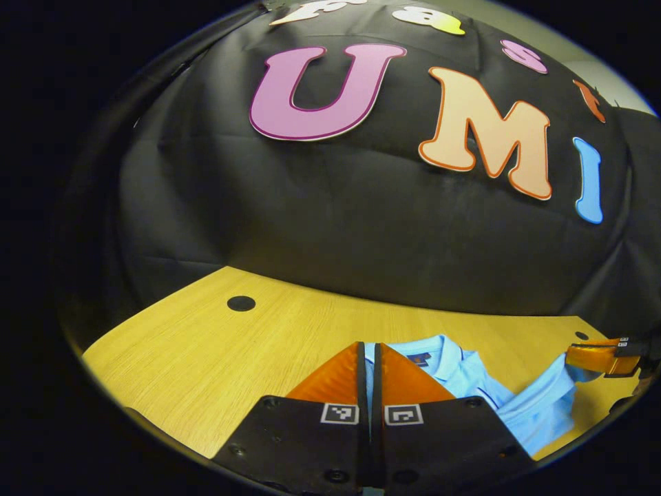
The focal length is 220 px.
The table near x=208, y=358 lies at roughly 217 mm from the camera.
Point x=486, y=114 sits 275 mm from the camera.
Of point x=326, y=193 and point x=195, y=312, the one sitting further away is point x=326, y=193.
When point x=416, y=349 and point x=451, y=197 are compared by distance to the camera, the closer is point x=416, y=349.
